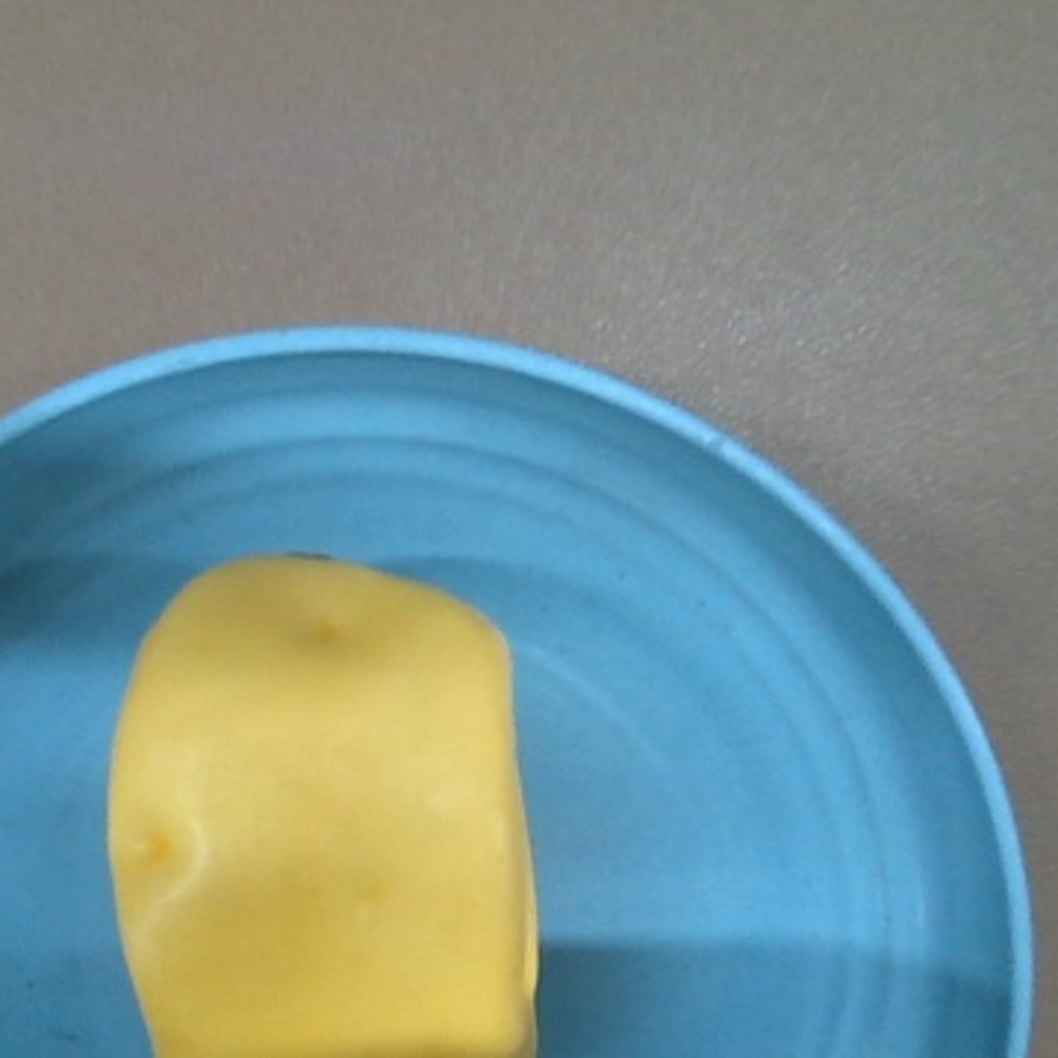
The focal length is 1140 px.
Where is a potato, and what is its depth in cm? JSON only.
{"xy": [325, 885], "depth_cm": 13.8}
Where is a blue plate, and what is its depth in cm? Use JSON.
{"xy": [797, 708], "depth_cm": 16.7}
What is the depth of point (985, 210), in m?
0.166
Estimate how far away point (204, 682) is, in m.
0.141
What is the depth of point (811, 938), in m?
0.175
